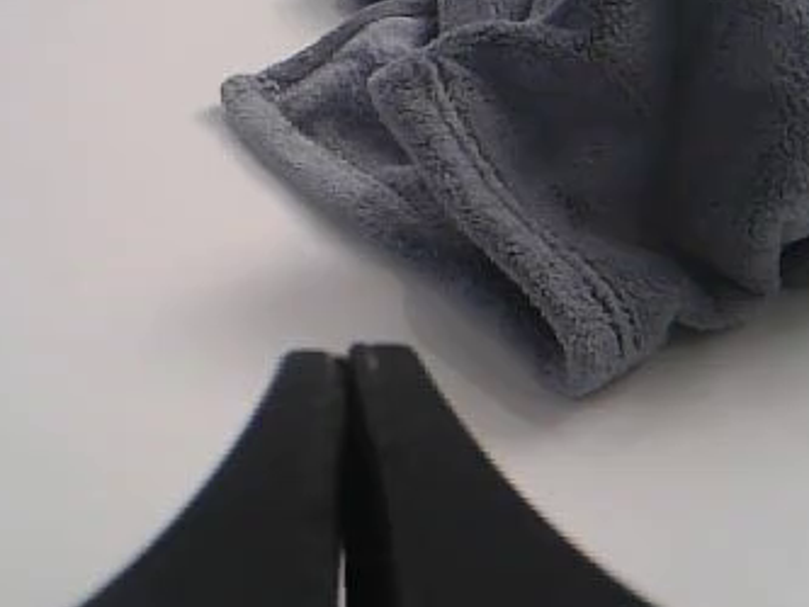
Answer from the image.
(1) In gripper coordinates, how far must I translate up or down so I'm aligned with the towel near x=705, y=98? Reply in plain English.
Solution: Shift 3.3 cm down.
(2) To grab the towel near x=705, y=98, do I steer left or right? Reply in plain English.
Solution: Should be right.
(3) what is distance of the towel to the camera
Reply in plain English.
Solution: About 35.2 cm.
